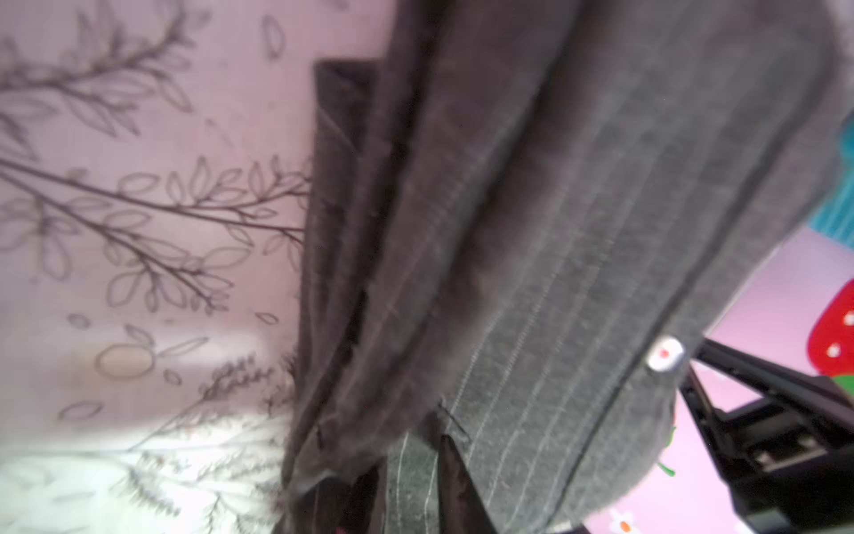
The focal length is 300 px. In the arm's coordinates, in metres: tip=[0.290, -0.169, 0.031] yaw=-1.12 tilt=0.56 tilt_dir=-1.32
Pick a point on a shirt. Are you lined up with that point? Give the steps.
Shirt: at (577, 258)
Spot straight below the gripper: (406, 442)
Gap right in the picture ~ 0.039 m
Gap up in the picture ~ 0.059 m
Picture right, in the arm's axes = (cos(yaw), sin(yaw)) = (cos(-1.12), sin(-1.12)) = (0.436, -0.900)
Picture up, in the arm's axes = (-sin(yaw), cos(yaw)) = (0.900, 0.436)
Move = gap right * picture right + gap up * picture up = 0.039 * (0.436, -0.900) + 0.059 * (0.900, 0.436) = (0.070, -0.009) m
New position = tip + move = (0.290, -0.169) + (0.070, -0.009) = (0.360, -0.178) m
Length of the move = sqrt(0.070**2 + (-0.009)**2) = 0.071 m
Lined up (within 0.02 m)? 0.071 >= 0.02, so no
